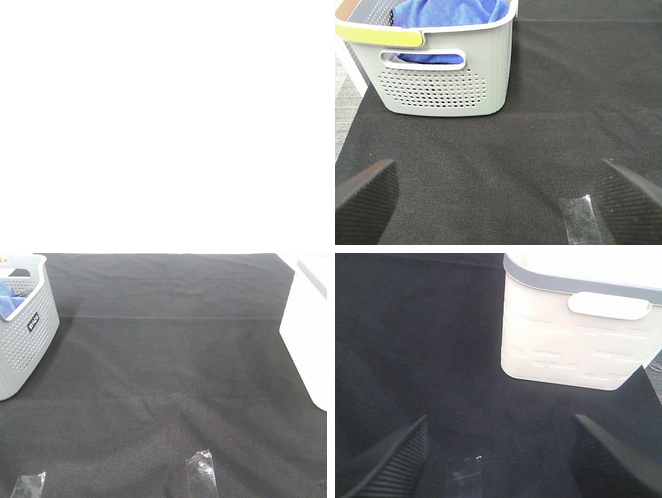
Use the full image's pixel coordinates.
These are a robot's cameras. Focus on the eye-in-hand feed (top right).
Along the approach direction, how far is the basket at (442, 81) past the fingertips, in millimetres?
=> Around 299 millimetres.
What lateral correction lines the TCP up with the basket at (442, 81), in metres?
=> Left by 0.085 metres.
